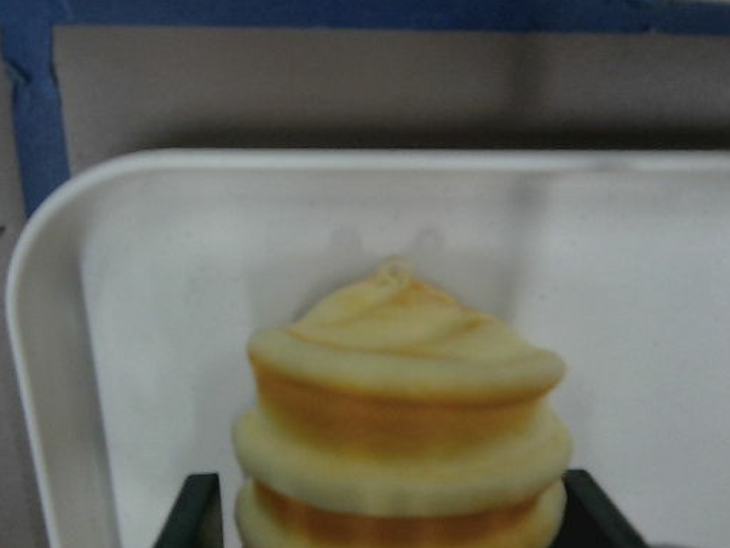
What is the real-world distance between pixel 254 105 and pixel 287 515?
75 millimetres

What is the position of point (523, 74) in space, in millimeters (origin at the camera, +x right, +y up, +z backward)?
(30, 38, -128)

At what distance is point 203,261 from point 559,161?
73 mm

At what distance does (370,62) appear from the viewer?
126mm

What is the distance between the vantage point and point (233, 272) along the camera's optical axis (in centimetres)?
13.9

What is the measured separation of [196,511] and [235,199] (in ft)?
0.205

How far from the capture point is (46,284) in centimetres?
13.3

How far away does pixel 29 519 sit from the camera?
16.4 centimetres

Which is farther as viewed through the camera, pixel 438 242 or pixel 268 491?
pixel 438 242

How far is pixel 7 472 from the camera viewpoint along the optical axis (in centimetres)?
15.8

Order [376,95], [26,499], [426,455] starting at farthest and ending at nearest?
[26,499] → [376,95] → [426,455]

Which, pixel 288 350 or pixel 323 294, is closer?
pixel 288 350

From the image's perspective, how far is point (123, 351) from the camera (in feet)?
0.473

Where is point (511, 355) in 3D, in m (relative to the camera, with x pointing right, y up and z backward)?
(0.025, -0.014, -0.115)

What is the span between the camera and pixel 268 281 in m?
0.140

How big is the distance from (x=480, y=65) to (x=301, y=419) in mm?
73

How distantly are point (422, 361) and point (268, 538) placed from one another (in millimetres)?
42

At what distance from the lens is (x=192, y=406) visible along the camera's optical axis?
0.493 feet

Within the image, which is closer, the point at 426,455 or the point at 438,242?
the point at 426,455

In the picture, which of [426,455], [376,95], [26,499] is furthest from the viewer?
[26,499]

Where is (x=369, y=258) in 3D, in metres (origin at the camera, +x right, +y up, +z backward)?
(0.001, 0.003, -0.139)

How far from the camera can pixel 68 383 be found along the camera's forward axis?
0.143 metres

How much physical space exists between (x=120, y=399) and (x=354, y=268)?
0.200ft
